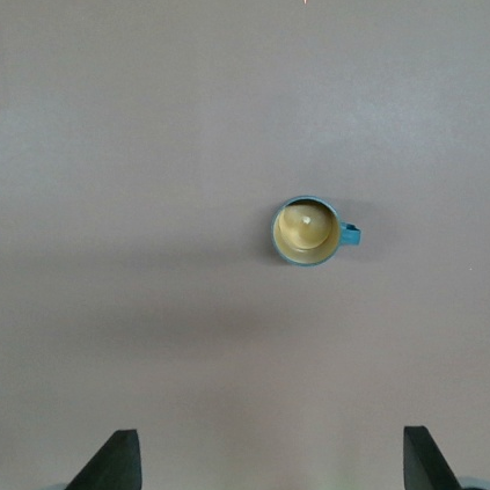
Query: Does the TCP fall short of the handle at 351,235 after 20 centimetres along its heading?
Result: Yes.
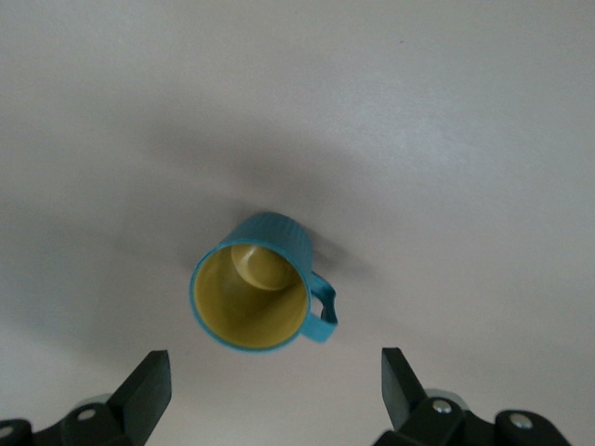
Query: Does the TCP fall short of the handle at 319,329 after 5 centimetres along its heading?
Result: Yes.
